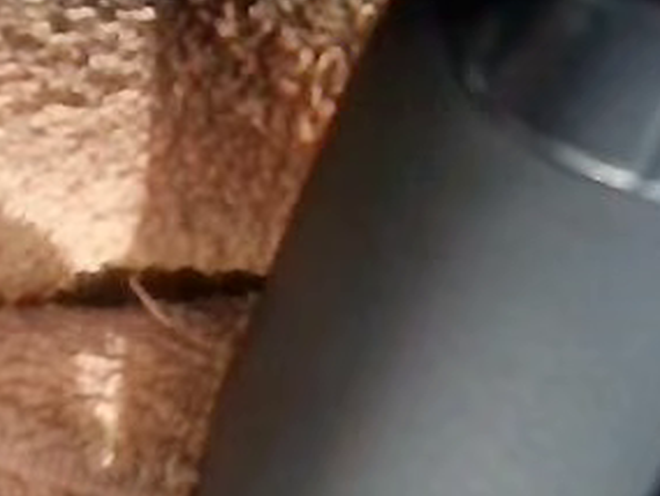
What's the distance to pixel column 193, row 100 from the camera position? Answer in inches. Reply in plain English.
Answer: Seen from the camera, pixel column 193, row 100 lies at a depth of 2.7 inches.
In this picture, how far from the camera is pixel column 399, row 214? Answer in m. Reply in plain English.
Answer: Along the camera's viewing axis, pixel column 399, row 214 is 0.053 metres out.
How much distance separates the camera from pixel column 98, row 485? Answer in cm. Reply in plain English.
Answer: The distance between the lens and pixel column 98, row 485 is 7.2 centimetres.
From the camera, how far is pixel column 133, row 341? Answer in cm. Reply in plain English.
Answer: Seen from the camera, pixel column 133, row 341 lies at a depth of 7.2 centimetres.
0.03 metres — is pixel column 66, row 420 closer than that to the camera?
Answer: Nope
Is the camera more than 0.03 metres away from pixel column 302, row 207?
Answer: Yep
